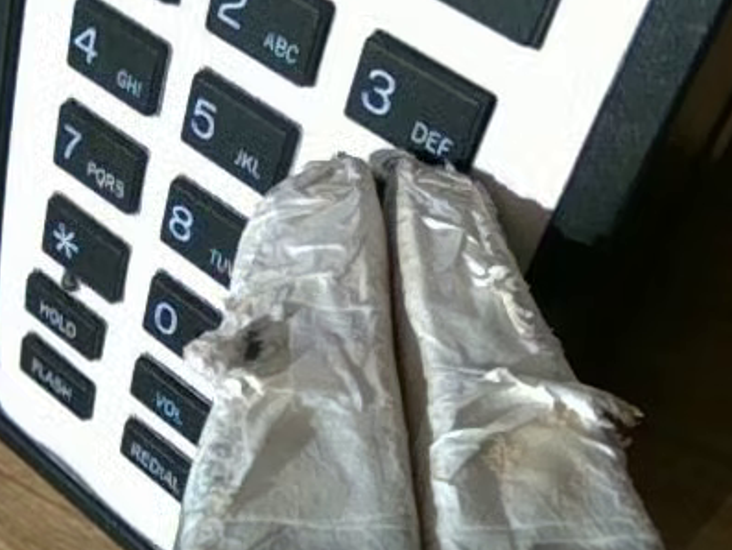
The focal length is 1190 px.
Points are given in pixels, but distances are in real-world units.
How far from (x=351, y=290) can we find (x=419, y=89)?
0.072 feet

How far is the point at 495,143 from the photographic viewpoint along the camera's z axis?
0.110 meters

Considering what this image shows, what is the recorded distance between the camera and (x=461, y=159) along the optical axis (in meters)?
0.112

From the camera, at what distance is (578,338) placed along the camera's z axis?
117 millimetres

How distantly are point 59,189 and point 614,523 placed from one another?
0.089 metres

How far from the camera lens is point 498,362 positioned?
0.095 meters

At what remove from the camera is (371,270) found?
0.103m

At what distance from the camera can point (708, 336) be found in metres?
0.146

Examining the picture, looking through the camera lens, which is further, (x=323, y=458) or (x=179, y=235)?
(x=179, y=235)

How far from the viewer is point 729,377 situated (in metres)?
0.147

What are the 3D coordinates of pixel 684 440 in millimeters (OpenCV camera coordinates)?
(39, 20, 152)

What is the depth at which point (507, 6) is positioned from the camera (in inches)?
4.06

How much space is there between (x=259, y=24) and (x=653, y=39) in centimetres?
4.0

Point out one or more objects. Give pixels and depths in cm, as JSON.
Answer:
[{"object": "keys", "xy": [240, 128], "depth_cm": 12.5}]

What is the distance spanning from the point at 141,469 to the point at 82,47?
0.059m

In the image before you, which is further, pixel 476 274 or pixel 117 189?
pixel 117 189

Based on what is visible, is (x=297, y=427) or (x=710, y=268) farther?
(x=710, y=268)

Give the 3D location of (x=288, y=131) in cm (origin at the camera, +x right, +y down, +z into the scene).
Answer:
(-0.8, -1.5, 12.1)
